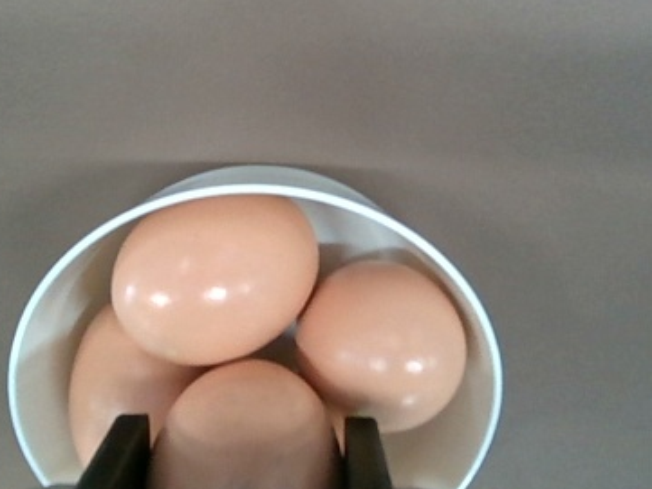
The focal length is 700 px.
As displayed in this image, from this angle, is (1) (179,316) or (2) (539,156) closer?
(1) (179,316)

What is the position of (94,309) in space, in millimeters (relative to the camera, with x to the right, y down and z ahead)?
(-63, 17, 188)

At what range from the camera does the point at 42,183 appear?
0.19 m

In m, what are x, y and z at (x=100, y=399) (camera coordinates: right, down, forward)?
(-0.056, 0.038, 0.172)

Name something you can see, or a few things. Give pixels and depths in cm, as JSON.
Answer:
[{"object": "round white bowl", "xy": [58, 309], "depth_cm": 17.4}]

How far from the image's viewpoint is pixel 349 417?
0.16 meters

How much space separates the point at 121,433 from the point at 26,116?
89 mm

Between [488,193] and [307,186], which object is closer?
[307,186]

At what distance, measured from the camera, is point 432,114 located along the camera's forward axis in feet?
0.61

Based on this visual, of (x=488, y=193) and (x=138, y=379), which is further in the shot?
(x=488, y=193)

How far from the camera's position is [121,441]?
0.477ft

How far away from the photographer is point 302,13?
6.83 inches

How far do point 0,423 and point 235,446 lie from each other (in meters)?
0.12

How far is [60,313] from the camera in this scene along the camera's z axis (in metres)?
0.17

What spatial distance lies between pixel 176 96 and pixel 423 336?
88 millimetres

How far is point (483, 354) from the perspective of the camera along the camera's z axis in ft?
0.58

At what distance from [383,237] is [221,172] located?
4.7 centimetres

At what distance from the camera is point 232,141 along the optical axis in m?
0.19
